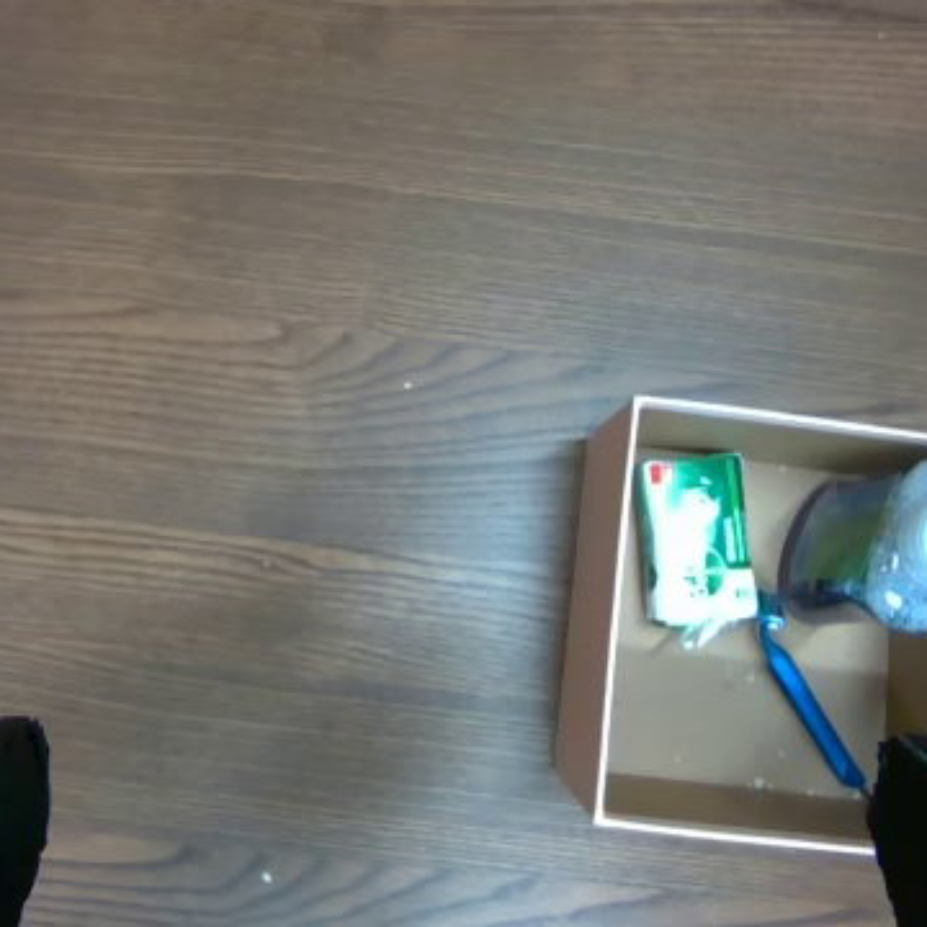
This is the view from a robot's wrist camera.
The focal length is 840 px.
1. In which direction and by how much should the end effector translate sideways to align with the bottle near column 905, row 542?
a. 190 millimetres left b. 190 millimetres right
b
2. Estimate how far from the lens the bottle near column 905, row 542 is.
a. 670 millimetres b. 363 millimetres
b
